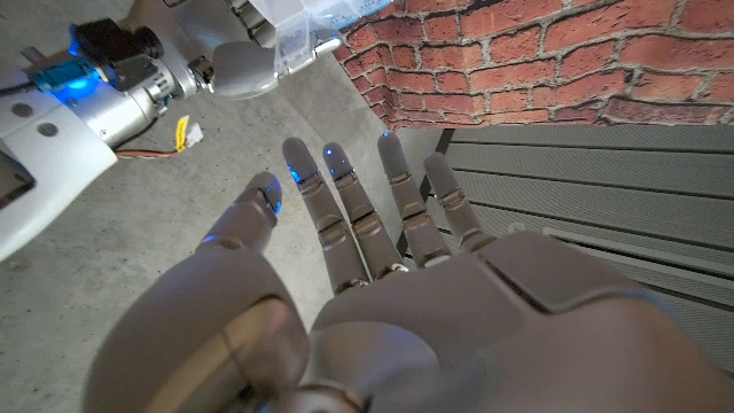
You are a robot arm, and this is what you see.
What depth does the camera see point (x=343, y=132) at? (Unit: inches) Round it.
43 inches
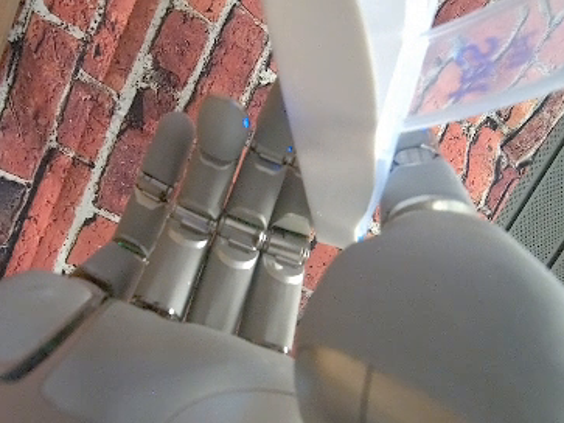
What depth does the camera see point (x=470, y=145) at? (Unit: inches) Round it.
27 inches
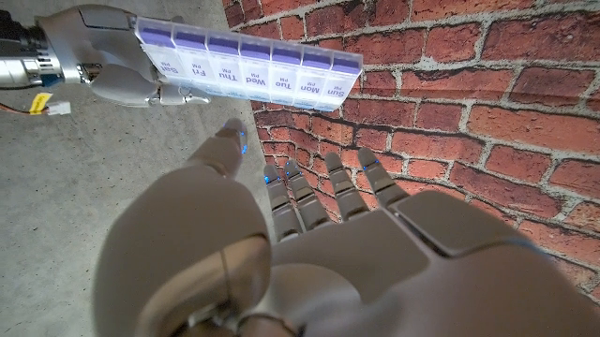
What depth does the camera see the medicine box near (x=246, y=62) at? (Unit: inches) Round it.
9 inches
